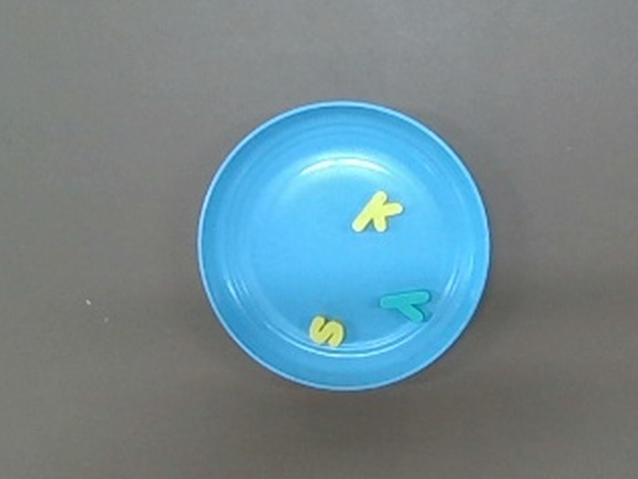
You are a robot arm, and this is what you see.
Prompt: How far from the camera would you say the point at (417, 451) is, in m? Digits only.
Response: 0.567

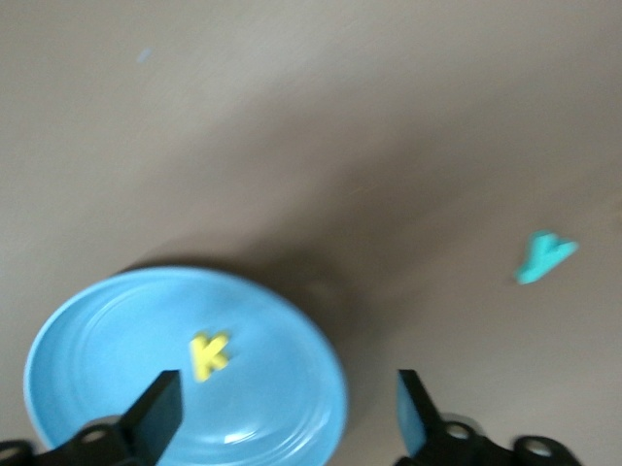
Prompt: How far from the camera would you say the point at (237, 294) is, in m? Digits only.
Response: 0.220

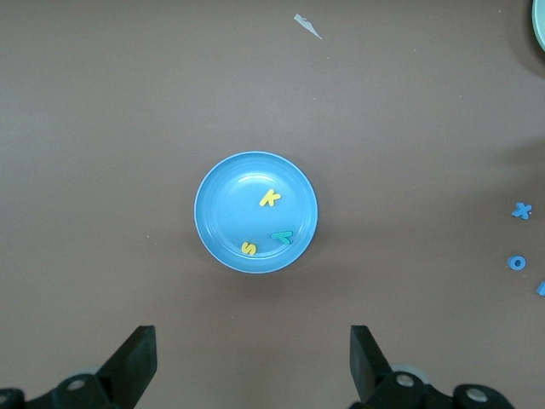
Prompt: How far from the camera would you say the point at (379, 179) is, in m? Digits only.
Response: 0.539

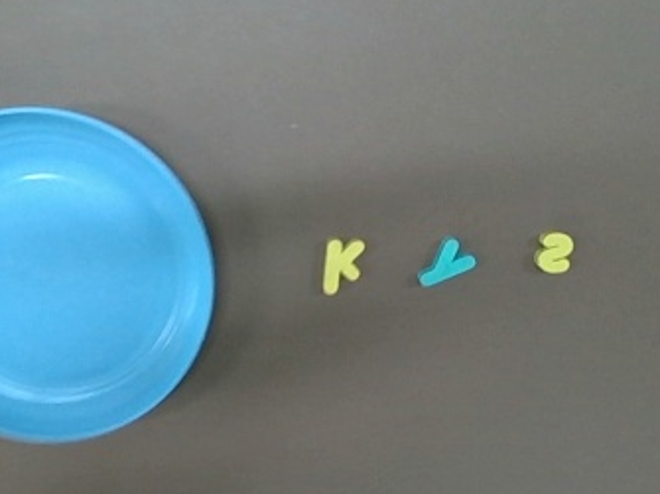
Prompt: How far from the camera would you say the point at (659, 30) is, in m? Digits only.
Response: 0.461

